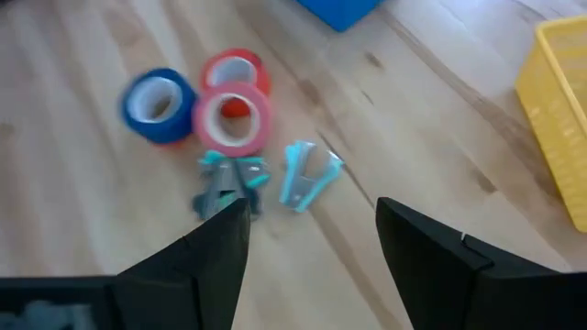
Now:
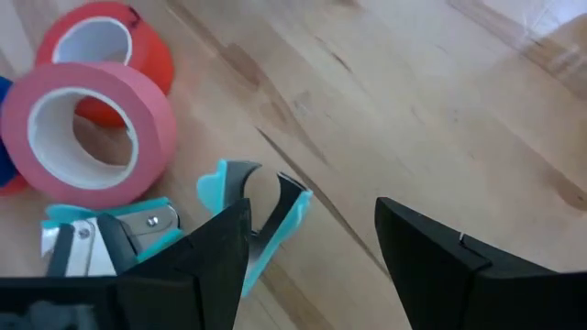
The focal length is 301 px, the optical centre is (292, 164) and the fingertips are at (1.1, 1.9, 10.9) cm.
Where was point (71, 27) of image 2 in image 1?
[221, 60]
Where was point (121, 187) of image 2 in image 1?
[243, 147]
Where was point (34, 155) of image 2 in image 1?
[206, 124]
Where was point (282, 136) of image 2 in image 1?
[329, 134]
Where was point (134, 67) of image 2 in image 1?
[256, 86]
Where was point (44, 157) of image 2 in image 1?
[210, 126]
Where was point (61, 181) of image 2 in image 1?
[216, 139]
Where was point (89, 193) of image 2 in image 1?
[227, 148]
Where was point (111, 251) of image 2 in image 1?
[237, 177]
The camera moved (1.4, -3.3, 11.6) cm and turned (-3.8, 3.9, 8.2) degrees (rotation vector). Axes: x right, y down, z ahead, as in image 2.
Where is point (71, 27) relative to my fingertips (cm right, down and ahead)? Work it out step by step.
In image 1: (221, 60)
Lens distortion: small
Corrected for the turn = (221, 60) rotated by (3.8, -3.9, -8.2) degrees = (181, 48)
Disparity in x = 181 - 71 = 110 px
Pixels from centre = 181 - 292 = -111 px
Depth = (focal length · move right - pixels from centre · move ahead) / disparity = (301 · 1.4 - (-111) · 11.6) / 110 = (421.4 - (-1287.6)) / 110 = 1709 / 110 = 15.5 cm
Right of the camera ≈ -11.6 cm
Down from the camera ≈ -7.2 cm
Offset = (right, down, depth) - fingertips = (-11.6, -7.2, 15.5) - (1.1, 1.9, 10.9) = (-12.7, -9.1, 4.6) cm
Would closing now pinch that exact spot? no
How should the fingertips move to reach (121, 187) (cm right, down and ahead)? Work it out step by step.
In image 1: (243, 147)
Lens distortion: small
Corrected for the turn = (243, 147) rotated by (3.8, -3.9, -8.2) degrees = (218, 135)
Disparity in x = 218 - 121 = 97 px
Pixels from centre = 218 - 292 = -74 px
Depth = (focal length · move right - pixels from centre · move ahead) / disparity = (301 · 1.4 - (-74) · 11.6) / 97 = (421.4 - (-858.4)) / 97 = 1279.8 / 97 = 13.2 cm
Right of the camera = (x - centre x) · depth / focal length = (121 - 292) · 13.2 / 301 = -7.5 cm
Down from the camera = (y - centre y) · depth / focal length = (187 - 164) · 13.2 / 301 = 1.0 cm
Offset = (right, down, depth) - fingertips = (-7.5, 1.0, 13.2) - (1.1, 1.9, 10.9) = (-8.6, -0.9, 2.3) cm
Would closing now pinch that exact spot? no
